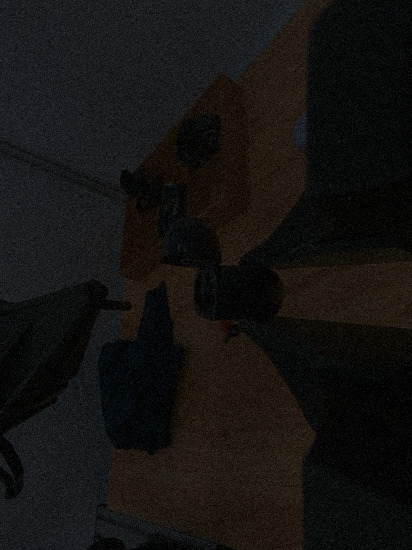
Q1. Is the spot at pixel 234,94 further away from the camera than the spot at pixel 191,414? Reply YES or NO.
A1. YES

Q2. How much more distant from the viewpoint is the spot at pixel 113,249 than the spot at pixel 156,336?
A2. 299mm

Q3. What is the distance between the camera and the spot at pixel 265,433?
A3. 369mm

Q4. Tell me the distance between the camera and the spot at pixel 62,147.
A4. 784mm

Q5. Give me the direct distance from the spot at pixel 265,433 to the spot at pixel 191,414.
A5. 141mm

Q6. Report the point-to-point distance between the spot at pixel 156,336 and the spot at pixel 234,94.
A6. 433mm

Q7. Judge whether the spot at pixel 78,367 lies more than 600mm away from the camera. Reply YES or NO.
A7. NO

